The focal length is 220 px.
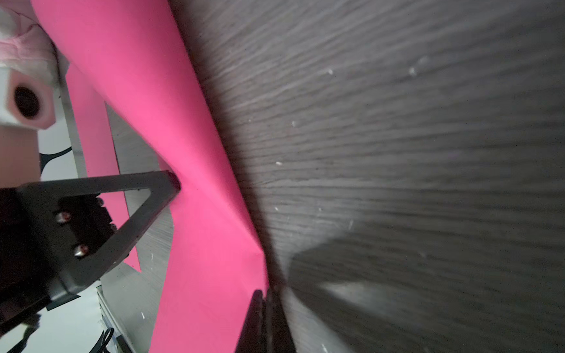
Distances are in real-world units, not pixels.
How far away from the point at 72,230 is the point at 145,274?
15.4cm

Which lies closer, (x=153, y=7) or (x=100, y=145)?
(x=153, y=7)

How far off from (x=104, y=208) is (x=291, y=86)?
0.492ft

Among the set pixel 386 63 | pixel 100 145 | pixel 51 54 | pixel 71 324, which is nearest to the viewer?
pixel 386 63

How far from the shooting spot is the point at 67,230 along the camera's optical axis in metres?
0.117

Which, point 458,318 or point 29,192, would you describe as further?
point 29,192

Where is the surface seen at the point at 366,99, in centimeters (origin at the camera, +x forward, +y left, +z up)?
(6.7, -2.5, 2.2)

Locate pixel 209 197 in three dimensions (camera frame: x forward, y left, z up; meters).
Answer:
(0.111, 0.038, -0.010)

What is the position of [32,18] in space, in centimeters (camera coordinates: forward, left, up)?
(34.7, 42.6, 25.2)

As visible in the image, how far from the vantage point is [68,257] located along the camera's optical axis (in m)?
0.117

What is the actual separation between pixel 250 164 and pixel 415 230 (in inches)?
2.69

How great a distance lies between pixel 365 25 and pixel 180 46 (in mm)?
85

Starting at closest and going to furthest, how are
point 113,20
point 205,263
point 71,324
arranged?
point 113,20 < point 205,263 < point 71,324

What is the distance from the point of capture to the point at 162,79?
0.098 m

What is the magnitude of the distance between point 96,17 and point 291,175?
0.369 feet

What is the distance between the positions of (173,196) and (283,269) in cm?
8.8

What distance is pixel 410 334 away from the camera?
72 millimetres

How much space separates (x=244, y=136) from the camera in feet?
0.331

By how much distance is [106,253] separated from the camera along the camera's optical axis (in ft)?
0.415

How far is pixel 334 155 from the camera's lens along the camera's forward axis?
77 mm

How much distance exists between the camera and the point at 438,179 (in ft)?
0.198

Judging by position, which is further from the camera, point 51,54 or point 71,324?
point 71,324

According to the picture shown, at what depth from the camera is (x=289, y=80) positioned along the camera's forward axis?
0.082 metres
